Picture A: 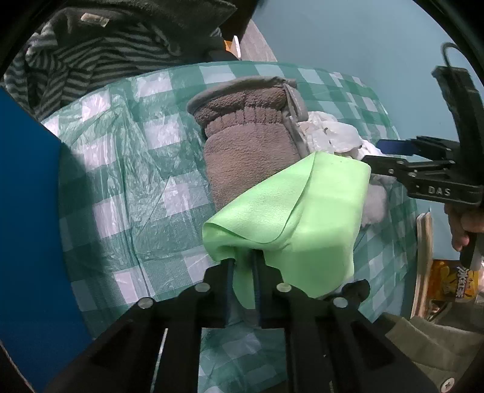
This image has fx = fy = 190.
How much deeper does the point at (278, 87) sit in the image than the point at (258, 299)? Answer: 3.2 centimetres
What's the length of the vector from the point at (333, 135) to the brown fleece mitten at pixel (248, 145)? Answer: 9.4 centimetres
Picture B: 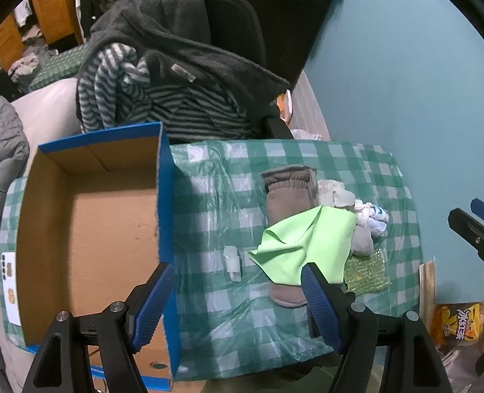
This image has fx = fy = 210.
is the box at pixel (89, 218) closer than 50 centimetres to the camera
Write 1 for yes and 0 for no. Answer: 1
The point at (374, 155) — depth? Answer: 41.6 centimetres
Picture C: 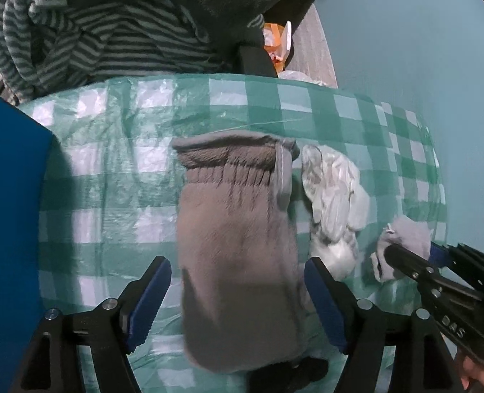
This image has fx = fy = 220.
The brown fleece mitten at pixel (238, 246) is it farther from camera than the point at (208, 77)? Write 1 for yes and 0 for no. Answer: 0
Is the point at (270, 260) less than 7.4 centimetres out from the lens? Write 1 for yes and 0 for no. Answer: 0
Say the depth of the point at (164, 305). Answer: 16.6 centimetres
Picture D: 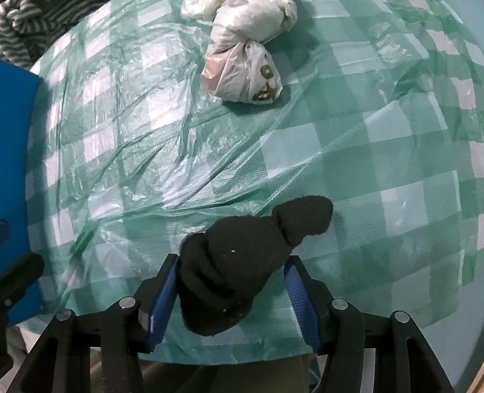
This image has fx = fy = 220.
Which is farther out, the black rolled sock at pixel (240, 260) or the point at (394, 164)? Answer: the point at (394, 164)
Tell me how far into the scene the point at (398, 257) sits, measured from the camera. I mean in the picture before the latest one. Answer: 14.0 centimetres
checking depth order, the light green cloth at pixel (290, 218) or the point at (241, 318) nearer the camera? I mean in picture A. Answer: the light green cloth at pixel (290, 218)
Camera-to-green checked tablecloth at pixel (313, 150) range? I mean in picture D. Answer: 12.8 centimetres
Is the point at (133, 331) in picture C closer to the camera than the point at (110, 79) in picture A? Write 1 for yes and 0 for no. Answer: 1
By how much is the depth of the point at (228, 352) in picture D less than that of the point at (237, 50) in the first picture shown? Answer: 40.4 centimetres
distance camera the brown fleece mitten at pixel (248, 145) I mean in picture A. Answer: 10.9 centimetres
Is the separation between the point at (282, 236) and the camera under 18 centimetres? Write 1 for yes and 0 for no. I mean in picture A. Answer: 1
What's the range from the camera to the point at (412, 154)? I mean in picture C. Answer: 24.3 centimetres
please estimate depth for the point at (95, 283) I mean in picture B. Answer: 24.5 centimetres
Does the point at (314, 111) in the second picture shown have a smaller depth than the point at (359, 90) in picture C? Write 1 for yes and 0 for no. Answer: 0
